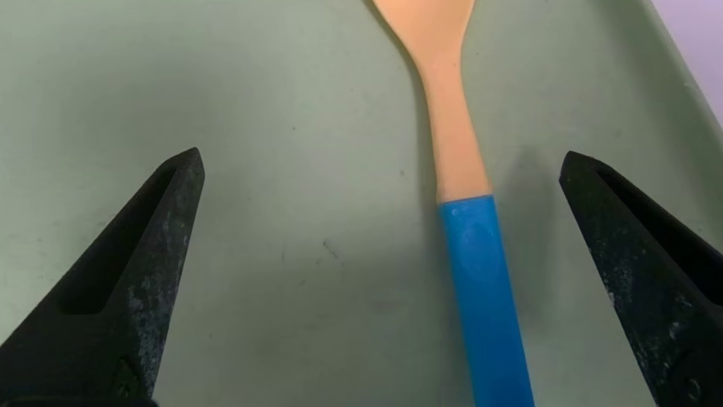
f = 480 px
Operator: 3 inches — is the spot at (508, 8) closer than that to the camera? Answer yes or no.
Robot: no
Operator: Tell me the distance between the camera and the spoon at (458, 156). A rough figure will do. Reply in plain English.
Robot: Estimated at 5 inches.
Operator: Let me know the depth of the spot at (319, 262). A rough figure will do. Reply in plain English.
Robot: 6 inches.
Operator: Along the viewing direction, how far away is the spot at (217, 25)? A rough figure will do. Reply in plain English.
Robot: I'd say 6 inches.
Operator: Along the viewing direction, how far away is the spot at (302, 328)? A rough figure will do. Reply in plain English.
Robot: 6 inches or so.
Operator: camera to the spot at (81, 42) distance pls
A rough figure will do. Reply in plain English.
Robot: Depth: 6 inches.
